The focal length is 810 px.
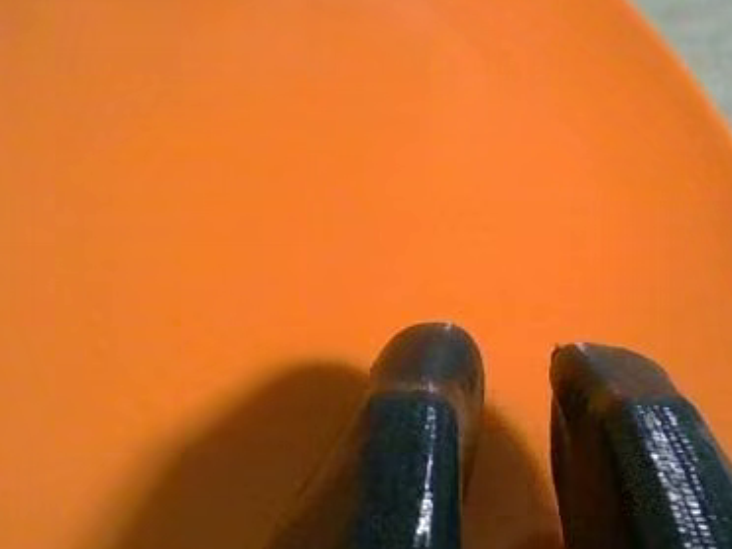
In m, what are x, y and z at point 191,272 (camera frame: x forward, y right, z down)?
(0.122, -0.026, 0.000)

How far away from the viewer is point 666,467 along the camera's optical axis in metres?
0.065

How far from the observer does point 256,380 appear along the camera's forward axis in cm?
11.0

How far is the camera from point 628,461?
2.66 inches

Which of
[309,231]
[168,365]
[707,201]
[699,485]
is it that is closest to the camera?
[699,485]

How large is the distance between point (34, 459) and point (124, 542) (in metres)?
0.016

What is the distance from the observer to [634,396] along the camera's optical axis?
0.074 metres

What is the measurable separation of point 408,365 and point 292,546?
25mm

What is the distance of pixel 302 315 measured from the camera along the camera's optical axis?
12.0 centimetres

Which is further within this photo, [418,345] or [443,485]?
[418,345]

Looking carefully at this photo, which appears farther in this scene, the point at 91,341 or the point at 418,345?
the point at 91,341

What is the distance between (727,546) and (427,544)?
0.023 m

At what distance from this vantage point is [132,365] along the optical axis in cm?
10.9

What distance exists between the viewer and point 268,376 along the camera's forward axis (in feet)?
0.365

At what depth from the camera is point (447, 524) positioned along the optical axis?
6.4 centimetres

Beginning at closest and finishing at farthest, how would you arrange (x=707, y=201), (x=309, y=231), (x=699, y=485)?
(x=699, y=485)
(x=309, y=231)
(x=707, y=201)

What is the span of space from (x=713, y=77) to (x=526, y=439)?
0.211 meters

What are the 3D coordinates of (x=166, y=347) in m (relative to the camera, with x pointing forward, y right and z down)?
(0.112, -0.027, 0.010)

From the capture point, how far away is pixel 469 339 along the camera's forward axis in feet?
0.311

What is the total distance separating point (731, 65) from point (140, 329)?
0.249 m

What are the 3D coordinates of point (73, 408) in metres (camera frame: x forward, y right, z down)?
(0.103, -0.037, 0.017)

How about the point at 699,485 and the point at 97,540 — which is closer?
the point at 699,485
